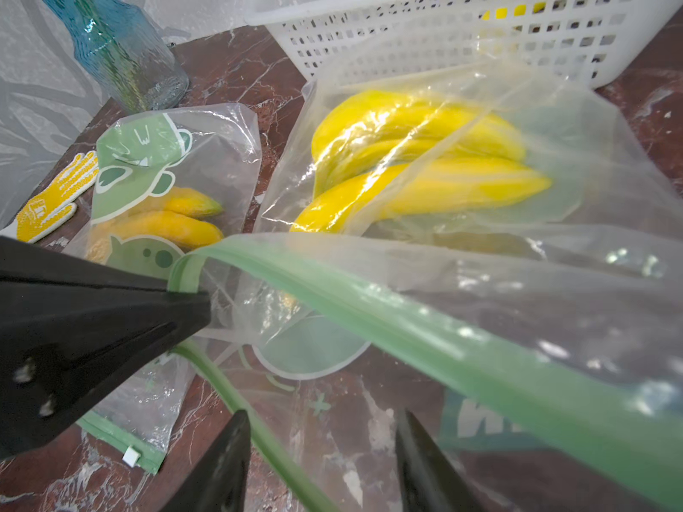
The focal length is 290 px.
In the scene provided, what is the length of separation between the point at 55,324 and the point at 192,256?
47 millimetres

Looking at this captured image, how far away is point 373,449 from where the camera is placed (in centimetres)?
17.5

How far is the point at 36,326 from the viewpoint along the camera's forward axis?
82 millimetres

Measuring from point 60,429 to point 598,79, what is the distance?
1.225 feet

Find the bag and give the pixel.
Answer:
(585,177)

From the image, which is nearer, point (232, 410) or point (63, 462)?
point (232, 410)

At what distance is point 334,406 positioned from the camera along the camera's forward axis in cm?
19.1

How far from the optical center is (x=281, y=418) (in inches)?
7.74

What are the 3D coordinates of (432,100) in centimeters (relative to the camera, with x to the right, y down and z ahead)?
(6.2, -10.1, 20.8)

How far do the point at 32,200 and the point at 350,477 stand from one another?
2.158ft

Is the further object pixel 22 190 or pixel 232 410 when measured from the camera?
pixel 22 190

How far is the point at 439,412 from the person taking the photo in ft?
0.572

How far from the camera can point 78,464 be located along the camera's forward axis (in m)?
0.224

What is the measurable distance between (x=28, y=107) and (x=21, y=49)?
0.095m

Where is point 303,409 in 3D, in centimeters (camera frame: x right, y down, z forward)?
(-2.7, 9.9, 19.6)

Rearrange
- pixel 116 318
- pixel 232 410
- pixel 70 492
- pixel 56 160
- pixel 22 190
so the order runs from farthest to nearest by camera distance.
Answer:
pixel 56 160
pixel 22 190
pixel 70 492
pixel 232 410
pixel 116 318

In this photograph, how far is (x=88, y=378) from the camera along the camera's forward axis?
111 millimetres

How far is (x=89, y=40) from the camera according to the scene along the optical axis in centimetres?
38.5
